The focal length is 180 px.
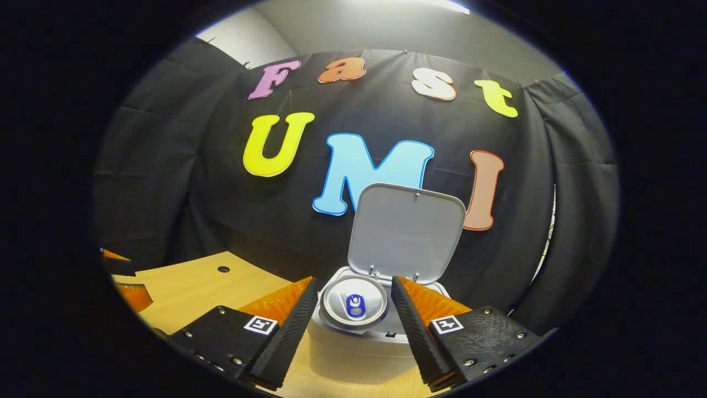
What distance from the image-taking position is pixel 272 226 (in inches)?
23.73

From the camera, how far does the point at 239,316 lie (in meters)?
0.061

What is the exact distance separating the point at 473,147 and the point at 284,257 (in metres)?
0.819

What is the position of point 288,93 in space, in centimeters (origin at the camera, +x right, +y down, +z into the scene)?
(-29.4, -55.7, 58.7)

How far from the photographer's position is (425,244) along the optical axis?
27.3cm

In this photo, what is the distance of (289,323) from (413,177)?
1.607 ft

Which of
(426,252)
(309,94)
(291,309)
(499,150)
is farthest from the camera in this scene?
(309,94)

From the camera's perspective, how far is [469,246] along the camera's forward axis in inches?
19.61

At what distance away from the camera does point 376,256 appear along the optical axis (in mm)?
297

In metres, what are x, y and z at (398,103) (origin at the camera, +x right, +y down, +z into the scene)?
(0.155, -0.403, 0.508)

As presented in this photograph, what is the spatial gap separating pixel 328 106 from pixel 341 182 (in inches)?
13.43

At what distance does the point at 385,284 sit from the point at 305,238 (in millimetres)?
374

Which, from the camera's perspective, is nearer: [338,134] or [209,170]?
[338,134]

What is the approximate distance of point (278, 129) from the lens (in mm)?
578

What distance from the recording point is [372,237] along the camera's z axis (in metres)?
0.291

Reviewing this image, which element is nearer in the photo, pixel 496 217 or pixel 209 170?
pixel 496 217

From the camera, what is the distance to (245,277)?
54.6cm
